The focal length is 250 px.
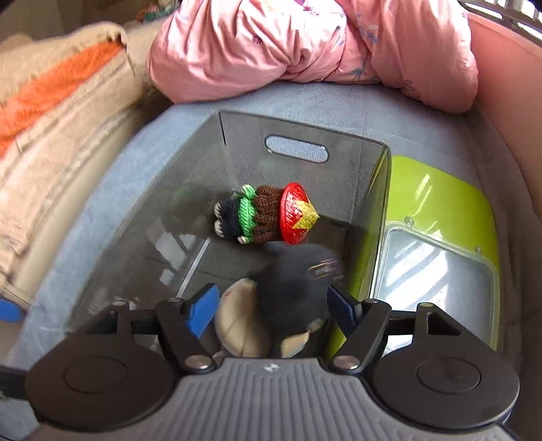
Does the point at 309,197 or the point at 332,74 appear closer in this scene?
the point at 309,197

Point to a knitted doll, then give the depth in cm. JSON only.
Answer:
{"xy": [264, 214], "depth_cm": 30.4}

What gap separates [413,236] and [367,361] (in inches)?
11.33

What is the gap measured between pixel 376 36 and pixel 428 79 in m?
0.16

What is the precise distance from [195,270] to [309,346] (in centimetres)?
17.6

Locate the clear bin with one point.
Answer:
[339, 136]

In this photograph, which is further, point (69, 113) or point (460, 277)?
point (69, 113)

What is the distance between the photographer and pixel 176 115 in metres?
0.53

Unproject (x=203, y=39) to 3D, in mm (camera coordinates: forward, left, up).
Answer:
(423, 150, 417)

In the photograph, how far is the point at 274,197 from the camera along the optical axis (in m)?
0.30

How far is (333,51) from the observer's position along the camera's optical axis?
0.48m

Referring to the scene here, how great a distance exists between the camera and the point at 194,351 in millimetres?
64

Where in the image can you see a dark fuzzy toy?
(288, 292)

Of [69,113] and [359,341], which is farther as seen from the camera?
[69,113]

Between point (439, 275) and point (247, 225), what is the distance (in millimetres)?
254

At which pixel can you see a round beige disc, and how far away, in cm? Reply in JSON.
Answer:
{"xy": [237, 326], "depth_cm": 24.6}

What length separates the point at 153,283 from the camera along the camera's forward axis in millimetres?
252

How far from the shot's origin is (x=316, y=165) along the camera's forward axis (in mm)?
301

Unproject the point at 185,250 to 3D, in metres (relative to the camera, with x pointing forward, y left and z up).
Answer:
(0.305, 0.109, -0.026)

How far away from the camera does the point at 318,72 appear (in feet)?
1.77

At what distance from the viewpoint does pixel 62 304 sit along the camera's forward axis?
0.28m
